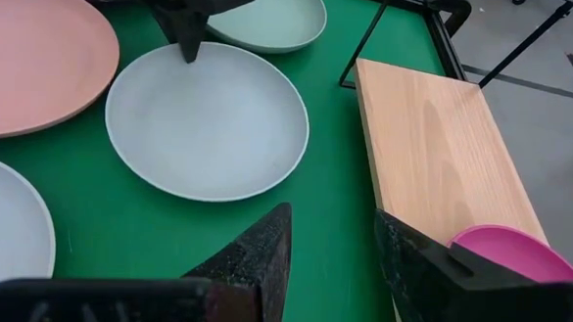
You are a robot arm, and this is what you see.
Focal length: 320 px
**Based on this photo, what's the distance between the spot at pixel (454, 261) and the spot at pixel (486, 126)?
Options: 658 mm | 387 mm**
387 mm

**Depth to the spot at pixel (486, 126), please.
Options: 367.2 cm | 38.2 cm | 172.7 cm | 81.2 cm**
38.2 cm

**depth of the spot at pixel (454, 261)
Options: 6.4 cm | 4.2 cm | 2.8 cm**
6.4 cm

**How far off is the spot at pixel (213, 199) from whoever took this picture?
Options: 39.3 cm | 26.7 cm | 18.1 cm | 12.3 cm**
26.7 cm

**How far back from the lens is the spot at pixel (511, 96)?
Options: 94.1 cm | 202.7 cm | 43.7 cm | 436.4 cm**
202.7 cm

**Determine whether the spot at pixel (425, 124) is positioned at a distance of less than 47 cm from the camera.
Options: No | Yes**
Yes

